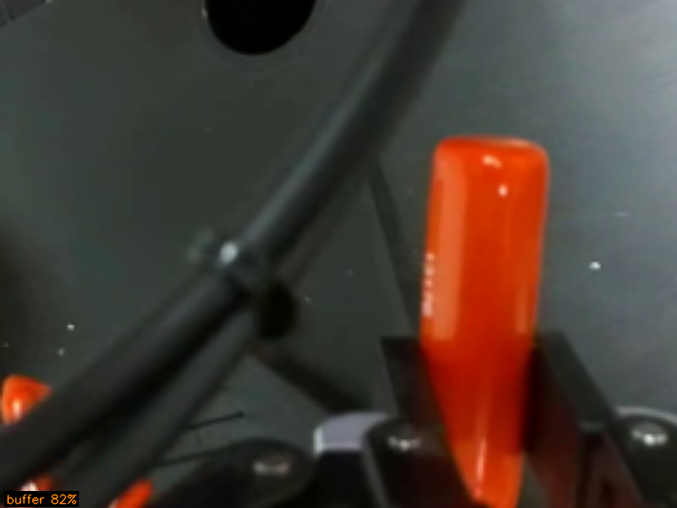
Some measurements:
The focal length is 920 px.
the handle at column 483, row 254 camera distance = 16.4 cm
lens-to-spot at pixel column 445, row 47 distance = 48.5 cm
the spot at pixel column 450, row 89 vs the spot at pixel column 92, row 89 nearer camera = the spot at pixel column 450, row 89
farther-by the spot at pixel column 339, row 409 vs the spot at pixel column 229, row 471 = 37.9 cm
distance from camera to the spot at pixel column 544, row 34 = 46.7 cm
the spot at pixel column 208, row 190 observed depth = 53.3 cm
